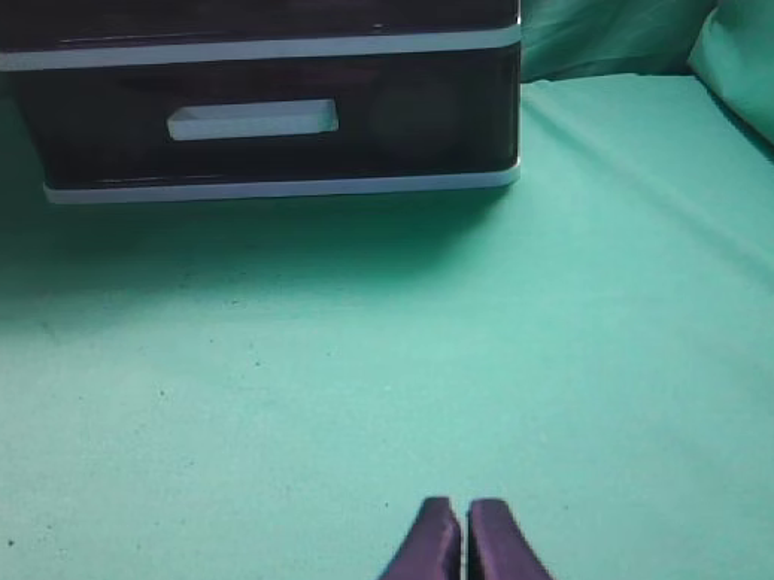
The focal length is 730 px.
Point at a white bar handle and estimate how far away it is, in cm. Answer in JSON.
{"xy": [309, 115], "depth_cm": 44.0}
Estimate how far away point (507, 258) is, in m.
0.415
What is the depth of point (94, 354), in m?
0.369
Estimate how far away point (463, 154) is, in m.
0.480
